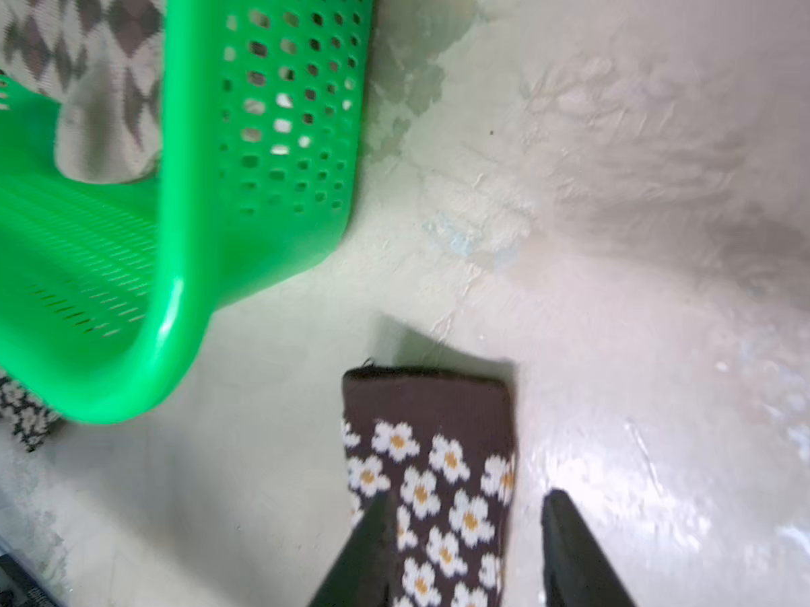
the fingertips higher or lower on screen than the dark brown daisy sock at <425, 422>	Lower.
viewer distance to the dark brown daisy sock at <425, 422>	19 cm.
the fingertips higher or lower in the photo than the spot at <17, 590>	Higher.
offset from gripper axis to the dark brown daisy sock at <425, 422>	Left 2 cm and down 5 cm.
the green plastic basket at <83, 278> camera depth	19 cm.
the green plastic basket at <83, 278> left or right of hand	Left.
